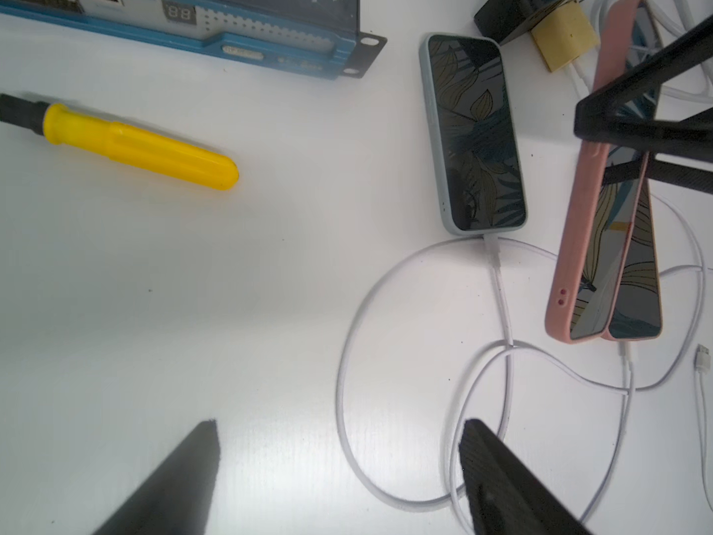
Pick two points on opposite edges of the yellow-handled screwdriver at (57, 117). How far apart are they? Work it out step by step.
Physical size ≈ 1.9 cm
Edge pixels: (50, 142), (62, 104)
Size in pixels = √((62 - 50)² + (142 - 104)²) = 40 px
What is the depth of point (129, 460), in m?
0.17
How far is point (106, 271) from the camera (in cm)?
17.7
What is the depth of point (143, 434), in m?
0.17
